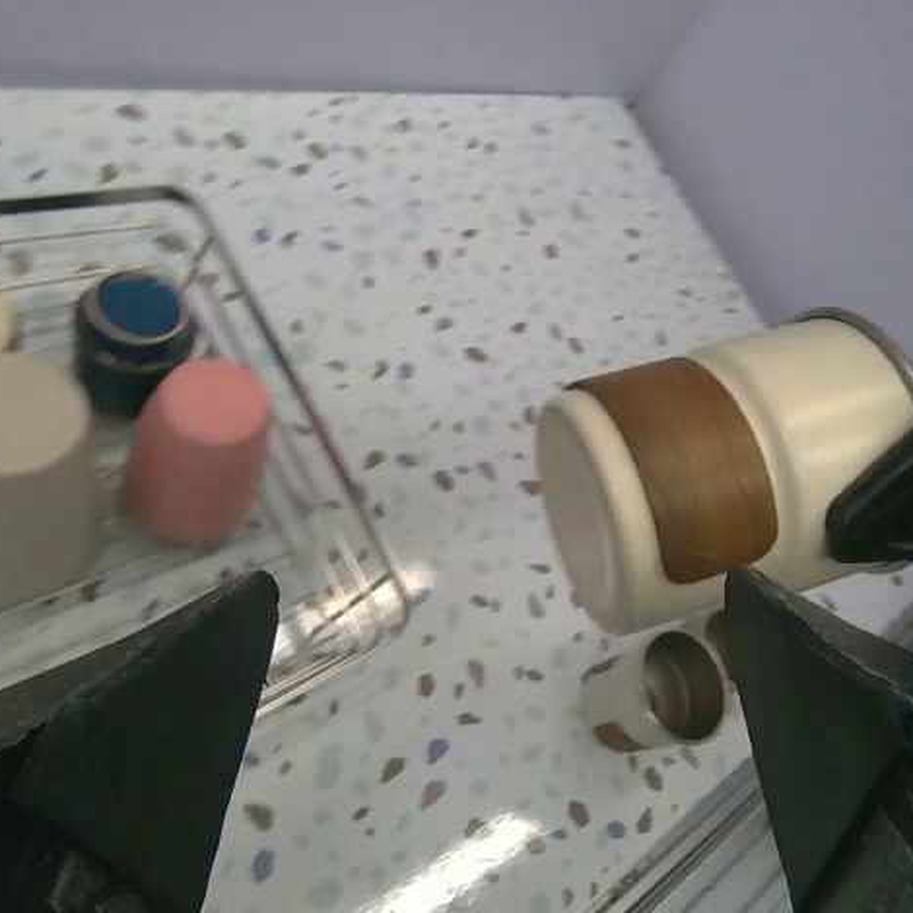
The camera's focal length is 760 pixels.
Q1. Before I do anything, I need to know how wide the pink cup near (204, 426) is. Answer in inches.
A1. Roughly 2.6 in.

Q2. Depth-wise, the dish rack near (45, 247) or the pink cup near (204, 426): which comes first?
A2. The pink cup is nearer.

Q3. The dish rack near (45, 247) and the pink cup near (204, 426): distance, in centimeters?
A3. Estimated: 25.3 cm.

